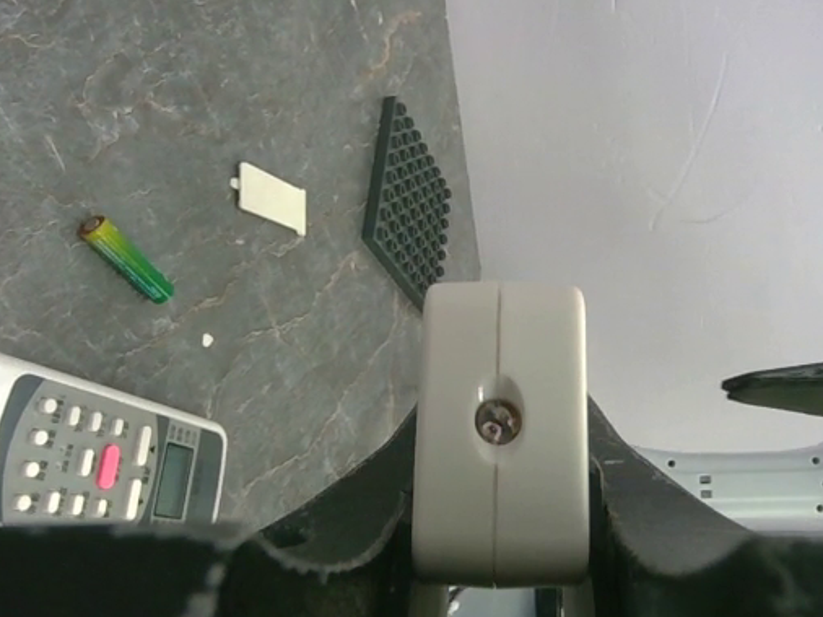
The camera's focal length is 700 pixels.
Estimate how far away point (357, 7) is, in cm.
49.6
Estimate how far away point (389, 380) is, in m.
0.510
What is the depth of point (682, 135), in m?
0.753
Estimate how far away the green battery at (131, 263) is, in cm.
26.2
